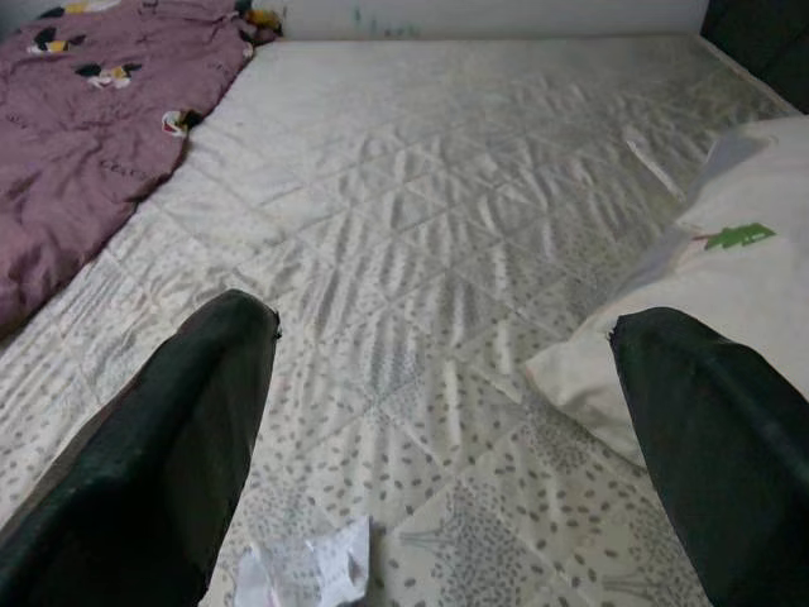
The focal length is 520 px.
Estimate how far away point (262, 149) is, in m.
0.882
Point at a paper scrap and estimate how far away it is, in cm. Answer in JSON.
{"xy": [306, 572], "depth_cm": 36.5}
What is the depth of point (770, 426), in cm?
6.3
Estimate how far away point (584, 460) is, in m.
0.437
